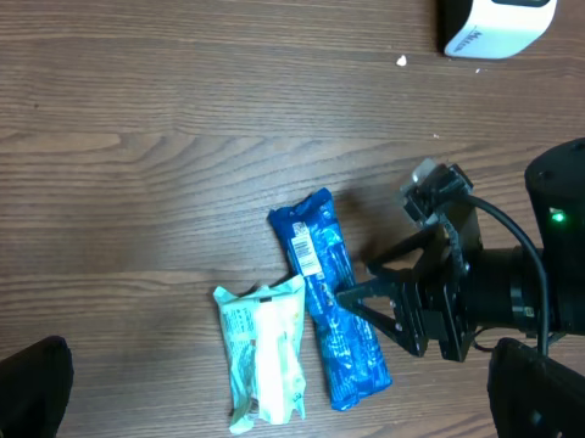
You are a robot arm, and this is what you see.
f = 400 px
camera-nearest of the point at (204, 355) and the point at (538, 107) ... the point at (204, 355)
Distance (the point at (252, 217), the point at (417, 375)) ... 229 mm
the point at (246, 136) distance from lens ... 371 mm
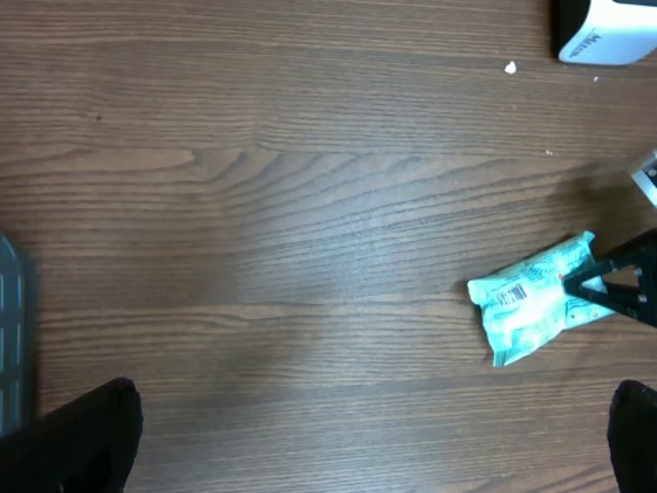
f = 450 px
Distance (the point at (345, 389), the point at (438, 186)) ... 189 mm
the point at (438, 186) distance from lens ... 381 mm
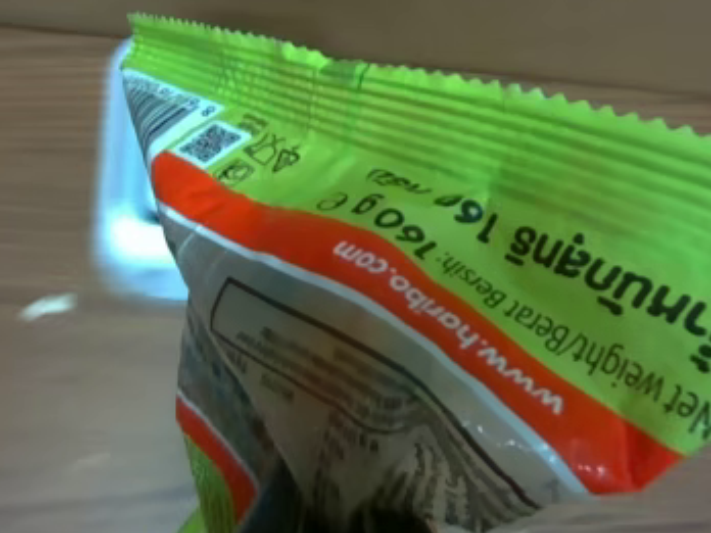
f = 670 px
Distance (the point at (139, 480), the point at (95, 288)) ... 103 mm
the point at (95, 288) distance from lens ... 356 mm
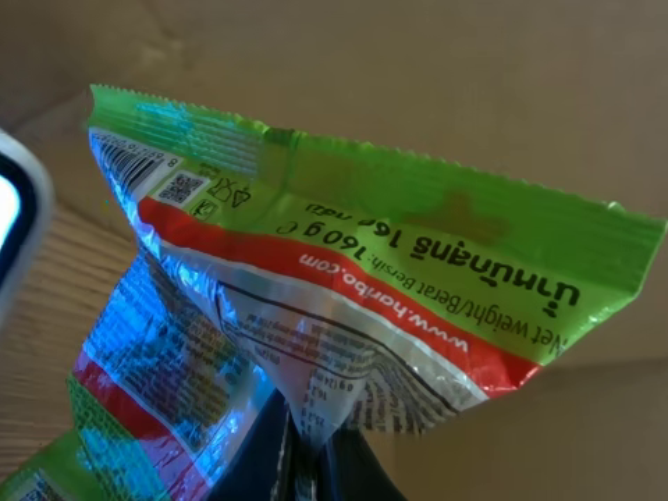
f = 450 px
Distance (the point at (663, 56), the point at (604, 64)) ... 25 mm
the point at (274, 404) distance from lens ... 79 mm
